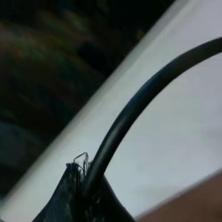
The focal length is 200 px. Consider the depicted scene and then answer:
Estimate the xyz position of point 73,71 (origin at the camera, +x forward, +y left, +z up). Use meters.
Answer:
(0.517, 0.098, 0.104)

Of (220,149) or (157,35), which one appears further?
(220,149)

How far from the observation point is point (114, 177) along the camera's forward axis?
0.621 m

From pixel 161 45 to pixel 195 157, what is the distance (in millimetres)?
311

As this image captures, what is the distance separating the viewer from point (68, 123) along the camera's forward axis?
1.925 feet

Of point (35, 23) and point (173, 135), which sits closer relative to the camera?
point (35, 23)

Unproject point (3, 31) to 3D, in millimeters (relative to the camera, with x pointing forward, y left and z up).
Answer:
(473, 274, 205)

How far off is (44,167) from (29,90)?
0.256 m

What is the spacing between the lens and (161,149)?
0.557m

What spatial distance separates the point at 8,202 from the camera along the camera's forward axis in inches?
29.86

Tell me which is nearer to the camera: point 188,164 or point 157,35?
point 157,35

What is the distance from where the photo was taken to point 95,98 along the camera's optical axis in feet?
1.708

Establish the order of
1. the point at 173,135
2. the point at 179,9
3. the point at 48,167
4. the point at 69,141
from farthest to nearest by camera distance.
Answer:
the point at 48,167 > the point at 69,141 > the point at 173,135 > the point at 179,9

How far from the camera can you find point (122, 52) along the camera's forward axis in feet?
1.606

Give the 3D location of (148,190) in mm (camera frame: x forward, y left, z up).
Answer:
(634, -109, -240)

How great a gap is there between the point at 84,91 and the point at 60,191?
0.481 meters

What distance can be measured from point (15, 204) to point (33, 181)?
0.566 feet

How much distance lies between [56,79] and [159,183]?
42.6 cm

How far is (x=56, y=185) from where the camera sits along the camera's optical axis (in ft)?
2.160

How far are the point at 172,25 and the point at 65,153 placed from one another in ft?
1.401

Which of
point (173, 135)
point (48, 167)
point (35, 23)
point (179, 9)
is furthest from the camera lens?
point (48, 167)

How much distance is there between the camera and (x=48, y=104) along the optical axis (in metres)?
0.565

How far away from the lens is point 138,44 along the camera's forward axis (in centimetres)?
45.2
